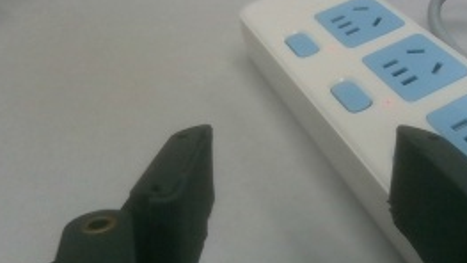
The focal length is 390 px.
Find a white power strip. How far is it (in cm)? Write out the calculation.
Position in the image: (364, 75)
Opposite edges: (332, 162), (466, 59)
Apparent span = sqrt((466 - 332)^2 + (162 - 59)^2) = 169 px
Actual span ≈ 7.3 cm
Distance from the camera = focal length * actual span / apparent span = 390 * 7.3 / 169 = 16.8 cm
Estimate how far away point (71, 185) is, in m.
0.186
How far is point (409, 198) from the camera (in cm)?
8.9
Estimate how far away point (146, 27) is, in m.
0.265
